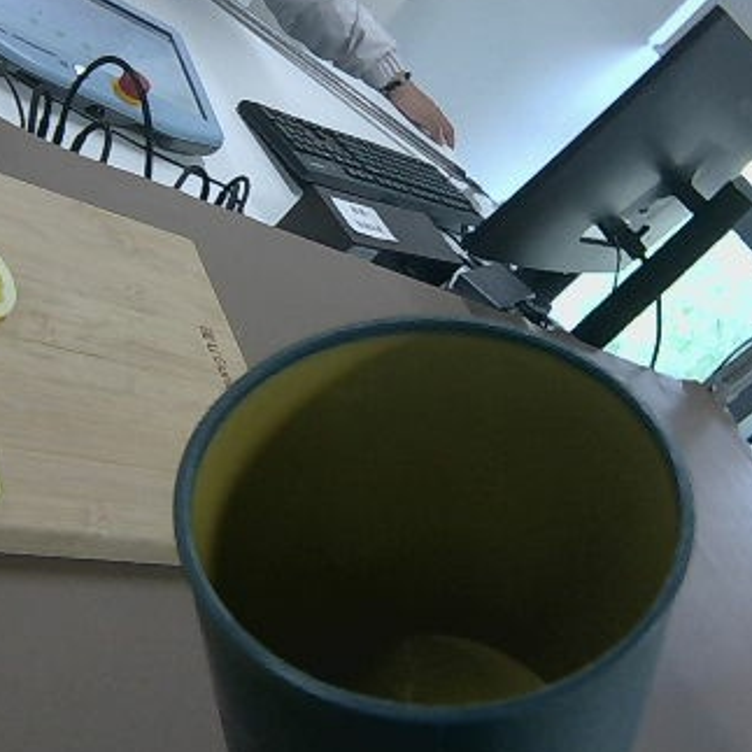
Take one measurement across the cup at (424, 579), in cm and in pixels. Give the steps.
Actual span ≈ 6.6 cm
Endpoints: (189, 579), (680, 579)
Span in pixels = 680 − 189 = 491 px
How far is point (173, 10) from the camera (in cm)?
137.8
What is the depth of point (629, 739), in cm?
15.4
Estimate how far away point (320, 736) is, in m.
0.137
